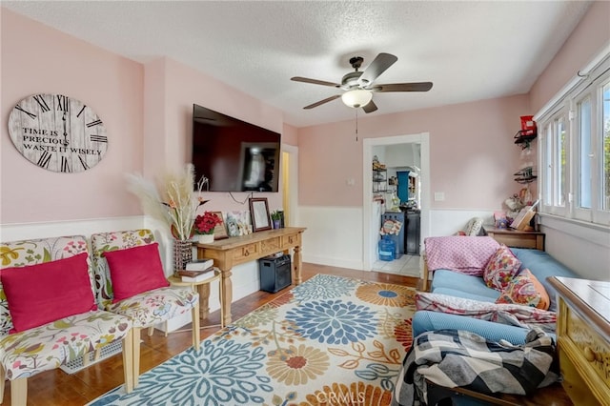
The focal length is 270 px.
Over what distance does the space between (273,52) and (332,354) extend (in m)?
2.59

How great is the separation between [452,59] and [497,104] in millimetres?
1545

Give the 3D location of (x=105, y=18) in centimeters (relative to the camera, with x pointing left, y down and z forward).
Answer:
(144, -133, 198)

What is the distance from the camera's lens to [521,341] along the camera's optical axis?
117cm

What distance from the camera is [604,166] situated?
1.76 meters

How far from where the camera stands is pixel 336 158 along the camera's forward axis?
4730mm

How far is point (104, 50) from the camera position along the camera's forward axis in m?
2.38

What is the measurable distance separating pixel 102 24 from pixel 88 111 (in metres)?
0.69

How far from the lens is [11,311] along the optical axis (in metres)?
1.58

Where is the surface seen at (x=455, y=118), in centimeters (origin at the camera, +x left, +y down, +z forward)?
(-211, -119, 384)

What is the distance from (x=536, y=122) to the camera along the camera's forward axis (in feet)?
10.1

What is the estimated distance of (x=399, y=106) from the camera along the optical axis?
12.8 feet

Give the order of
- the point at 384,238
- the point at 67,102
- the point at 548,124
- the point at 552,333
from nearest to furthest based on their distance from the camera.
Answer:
1. the point at 552,333
2. the point at 67,102
3. the point at 548,124
4. the point at 384,238

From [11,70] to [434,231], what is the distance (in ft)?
15.2

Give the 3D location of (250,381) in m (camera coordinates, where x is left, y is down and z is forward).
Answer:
(0.36, 1.19, 1.81)

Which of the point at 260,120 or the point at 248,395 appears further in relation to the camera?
the point at 260,120

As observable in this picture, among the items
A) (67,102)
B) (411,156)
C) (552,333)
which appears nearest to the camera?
(552,333)

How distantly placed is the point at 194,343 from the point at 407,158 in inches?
240

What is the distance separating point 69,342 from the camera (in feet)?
4.81

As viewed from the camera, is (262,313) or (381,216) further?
(381,216)

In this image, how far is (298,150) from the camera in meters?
5.07

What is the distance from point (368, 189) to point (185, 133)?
2863 millimetres

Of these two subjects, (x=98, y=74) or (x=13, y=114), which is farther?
(x=98, y=74)
